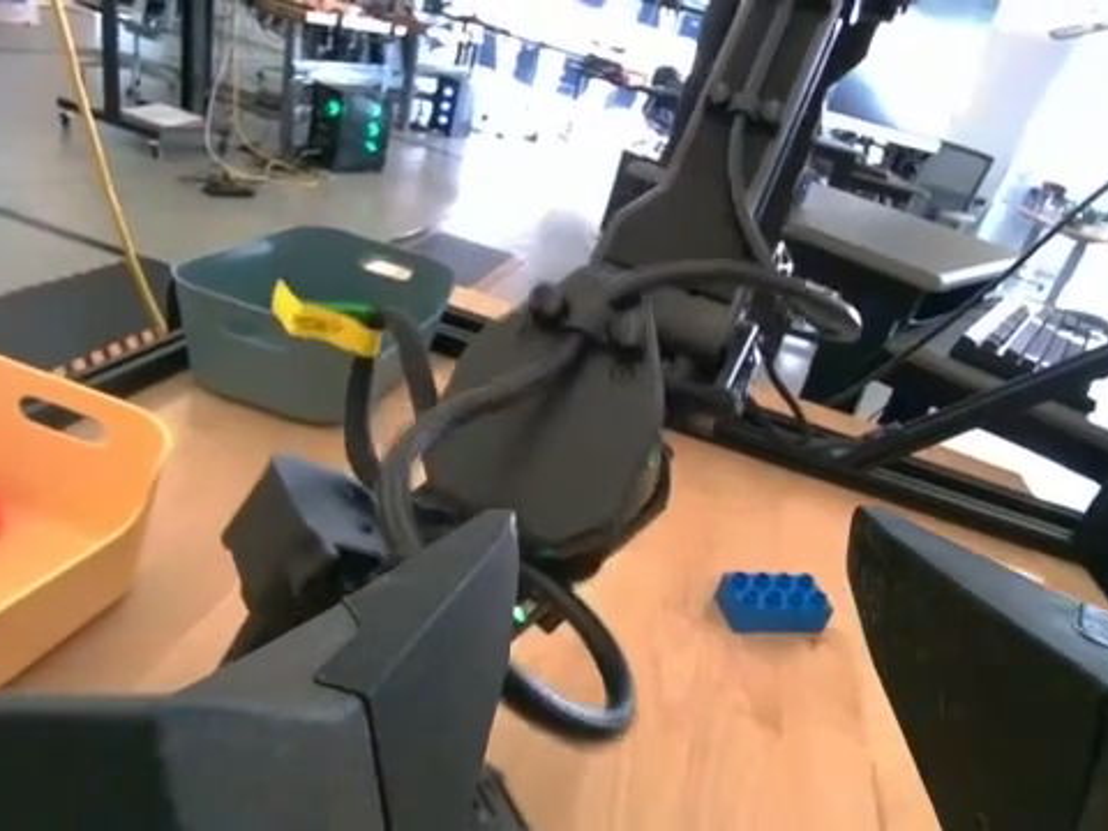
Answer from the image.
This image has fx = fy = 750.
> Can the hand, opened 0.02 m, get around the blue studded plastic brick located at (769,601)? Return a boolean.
False
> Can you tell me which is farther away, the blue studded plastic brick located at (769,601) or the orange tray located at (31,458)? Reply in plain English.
Ranking the blue studded plastic brick located at (769,601) and the orange tray located at (31,458) by depth, the farther comes out as the blue studded plastic brick.
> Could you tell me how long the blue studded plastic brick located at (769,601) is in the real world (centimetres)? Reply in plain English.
The estimate for the length of the blue studded plastic brick located at (769,601) is 6.8 cm.
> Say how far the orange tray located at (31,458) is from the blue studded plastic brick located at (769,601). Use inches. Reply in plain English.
Between the orange tray located at (31,458) and the blue studded plastic brick located at (769,601), the distance is 15.3 in.
